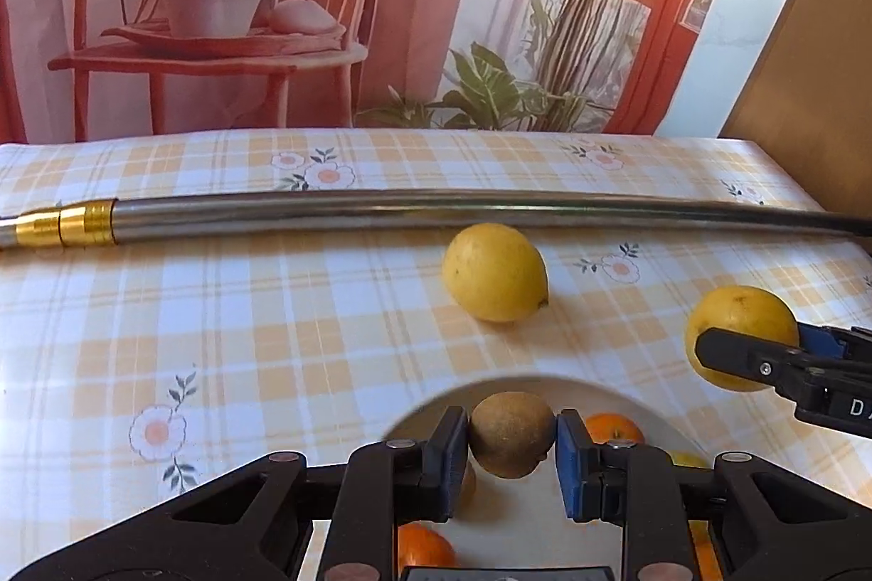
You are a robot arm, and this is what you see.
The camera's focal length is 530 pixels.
the lemon at pixel [491, 270] depth value: 29.0 centimeters
gripper opening for the lemon at pixel [491, 270]: 5.4 centimeters
the long shiny metal tube at pixel [259, 212] or the brown kiwi at pixel [511, 424] nearer camera: the brown kiwi
